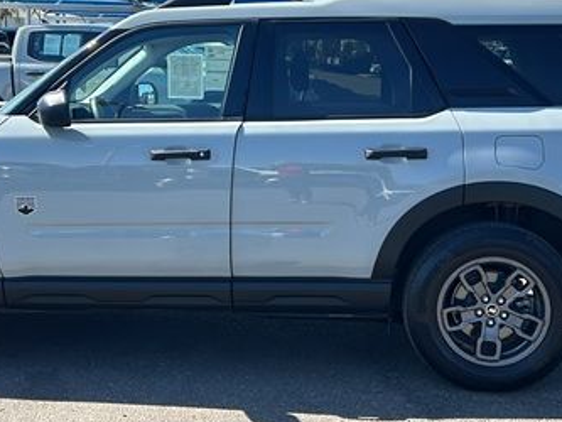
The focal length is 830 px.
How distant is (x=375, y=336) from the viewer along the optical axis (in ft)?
16.7

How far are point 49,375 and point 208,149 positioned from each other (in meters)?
1.48

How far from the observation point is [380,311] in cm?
428

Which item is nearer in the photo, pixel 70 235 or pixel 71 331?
pixel 70 235

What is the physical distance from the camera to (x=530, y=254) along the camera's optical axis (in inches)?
162

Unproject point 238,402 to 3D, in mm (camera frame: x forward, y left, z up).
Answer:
(4098, 207, -928)

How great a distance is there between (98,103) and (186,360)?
1.49m

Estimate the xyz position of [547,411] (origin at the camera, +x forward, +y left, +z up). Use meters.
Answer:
(4.09, -1.27, -0.95)

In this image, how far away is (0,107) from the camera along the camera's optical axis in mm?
4655

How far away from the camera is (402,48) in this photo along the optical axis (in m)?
4.25

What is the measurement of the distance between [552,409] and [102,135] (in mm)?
2571

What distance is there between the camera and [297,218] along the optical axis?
415 cm

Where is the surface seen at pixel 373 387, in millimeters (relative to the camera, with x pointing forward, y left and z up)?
(4319, -470, -895)

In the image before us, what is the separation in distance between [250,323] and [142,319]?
69 cm

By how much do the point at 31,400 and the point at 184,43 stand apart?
1.96 meters

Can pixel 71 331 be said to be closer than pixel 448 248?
No

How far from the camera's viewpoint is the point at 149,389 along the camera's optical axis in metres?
4.24

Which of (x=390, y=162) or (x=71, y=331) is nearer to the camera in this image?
(x=390, y=162)

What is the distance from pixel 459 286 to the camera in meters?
4.22

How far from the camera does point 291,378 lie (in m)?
4.41

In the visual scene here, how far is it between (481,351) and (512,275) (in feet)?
1.35
